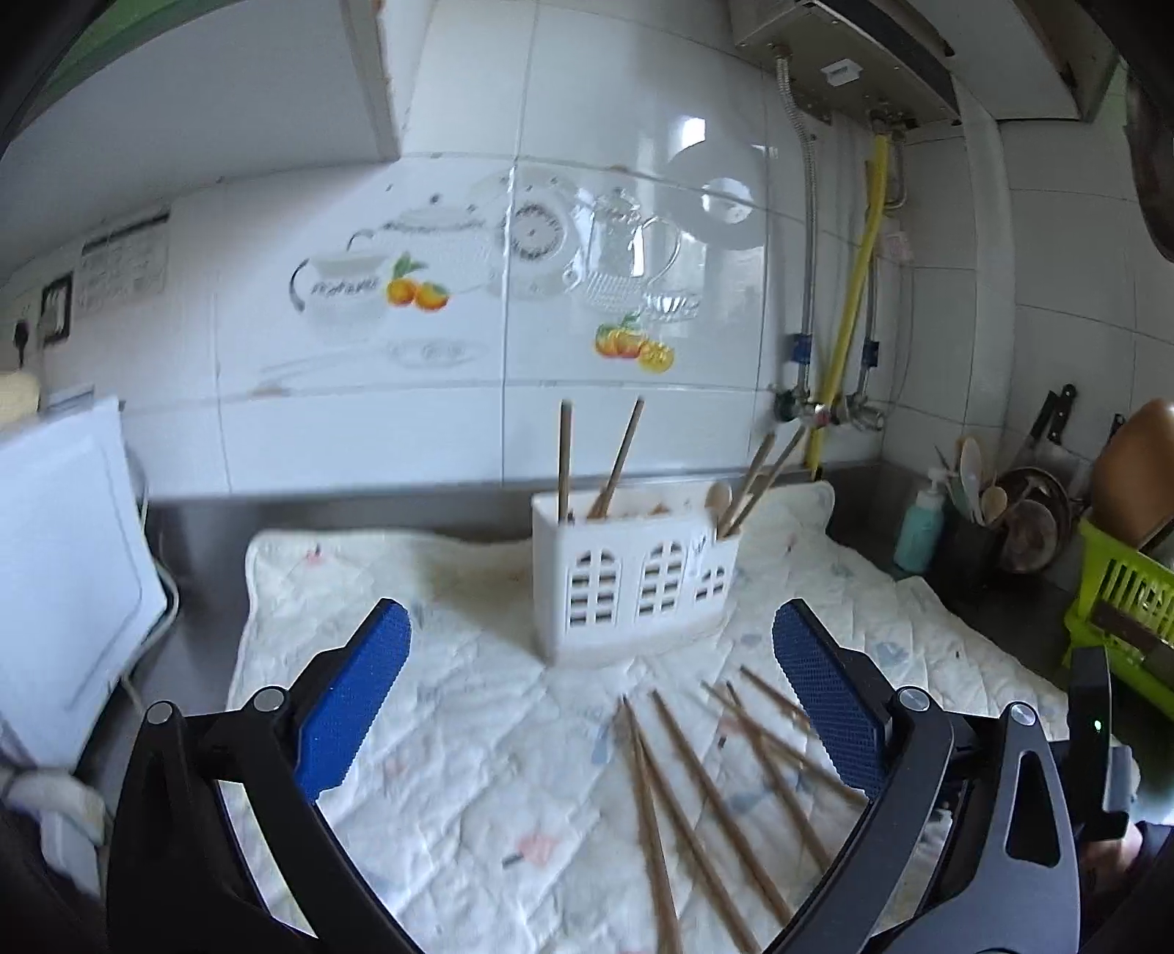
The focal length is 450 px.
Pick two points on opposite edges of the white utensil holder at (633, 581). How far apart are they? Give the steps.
True size ~ 15.4 cm
Edge pixels: (629, 489), (644, 653)
Apparent size = sqrt((644 - 629)**2 + (653 - 489)**2) = 165 px
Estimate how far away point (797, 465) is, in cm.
63.2
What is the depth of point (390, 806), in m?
0.214
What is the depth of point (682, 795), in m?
0.246
